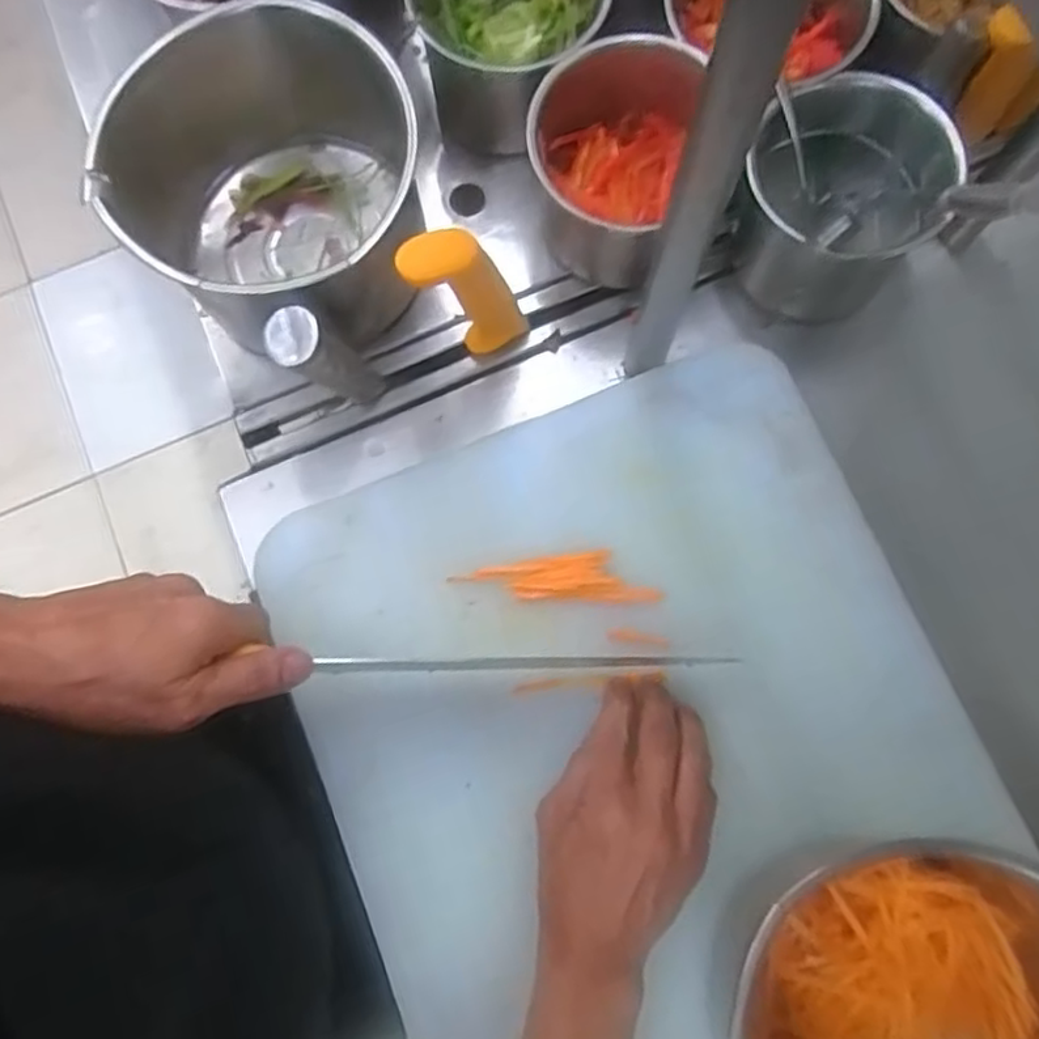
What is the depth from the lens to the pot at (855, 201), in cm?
48.0
